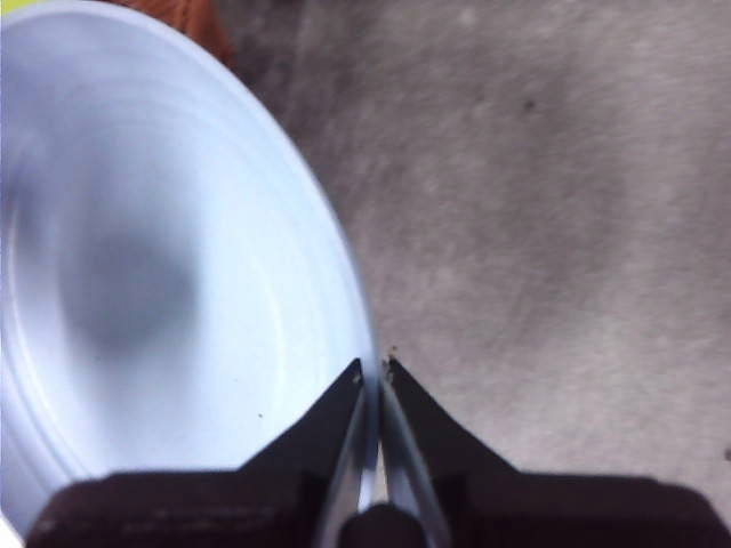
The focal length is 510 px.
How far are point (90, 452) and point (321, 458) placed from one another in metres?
0.145

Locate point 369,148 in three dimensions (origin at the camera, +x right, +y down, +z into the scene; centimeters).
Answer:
(-0.3, -6.6, 27.7)

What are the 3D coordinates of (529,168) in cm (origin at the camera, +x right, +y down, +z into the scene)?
(7.2, -4.9, 24.2)

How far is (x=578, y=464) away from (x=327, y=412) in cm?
17.2

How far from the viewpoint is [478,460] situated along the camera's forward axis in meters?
0.083

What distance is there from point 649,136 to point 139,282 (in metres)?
0.212

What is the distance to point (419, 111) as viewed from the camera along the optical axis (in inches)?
10.46

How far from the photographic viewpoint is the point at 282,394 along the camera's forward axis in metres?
0.161

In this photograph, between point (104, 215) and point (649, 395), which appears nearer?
point (104, 215)

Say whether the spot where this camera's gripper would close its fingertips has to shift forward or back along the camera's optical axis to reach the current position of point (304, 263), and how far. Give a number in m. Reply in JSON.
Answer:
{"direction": "forward", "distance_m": 0.026}

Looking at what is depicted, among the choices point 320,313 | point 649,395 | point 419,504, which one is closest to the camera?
point 419,504

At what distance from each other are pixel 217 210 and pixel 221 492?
11.7cm

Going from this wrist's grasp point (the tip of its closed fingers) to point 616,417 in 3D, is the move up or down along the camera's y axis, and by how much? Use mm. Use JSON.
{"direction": "down", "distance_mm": 33}

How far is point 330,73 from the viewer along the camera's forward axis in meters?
0.289

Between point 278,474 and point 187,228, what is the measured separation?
0.124 m

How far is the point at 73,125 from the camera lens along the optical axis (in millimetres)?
168

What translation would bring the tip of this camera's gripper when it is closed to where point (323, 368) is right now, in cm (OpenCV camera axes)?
(-1.6, -0.1, 2.9)

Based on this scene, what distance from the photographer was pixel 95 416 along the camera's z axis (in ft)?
0.618

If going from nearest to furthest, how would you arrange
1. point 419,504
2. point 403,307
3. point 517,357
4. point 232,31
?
point 419,504 → point 517,357 → point 403,307 → point 232,31

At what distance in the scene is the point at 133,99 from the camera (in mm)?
157

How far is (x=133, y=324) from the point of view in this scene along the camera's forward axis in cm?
18.2

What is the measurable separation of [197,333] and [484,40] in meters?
0.193

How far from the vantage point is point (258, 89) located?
310mm

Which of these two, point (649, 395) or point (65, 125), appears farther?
point (649, 395)

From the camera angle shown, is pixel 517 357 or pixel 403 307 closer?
pixel 517 357

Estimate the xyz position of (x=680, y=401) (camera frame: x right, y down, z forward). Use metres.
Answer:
(0.126, 0.053, 0.213)

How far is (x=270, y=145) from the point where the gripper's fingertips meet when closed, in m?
0.070
